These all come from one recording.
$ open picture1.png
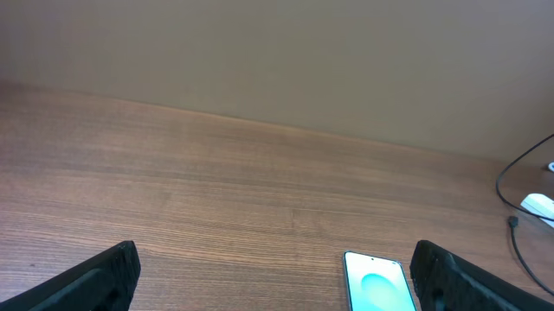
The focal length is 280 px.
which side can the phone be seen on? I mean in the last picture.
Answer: right
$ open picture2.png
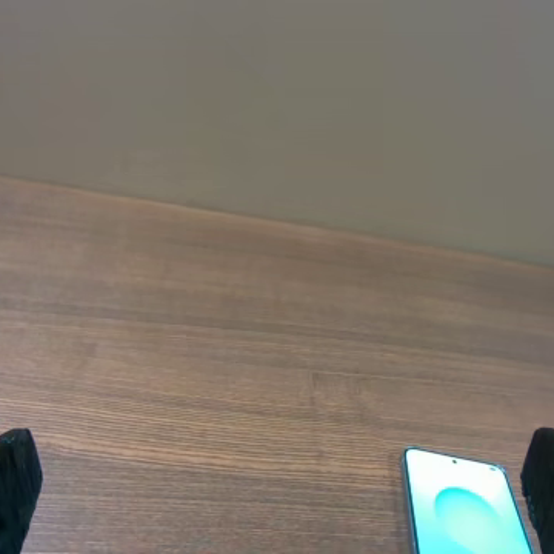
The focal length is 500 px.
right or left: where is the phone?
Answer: right
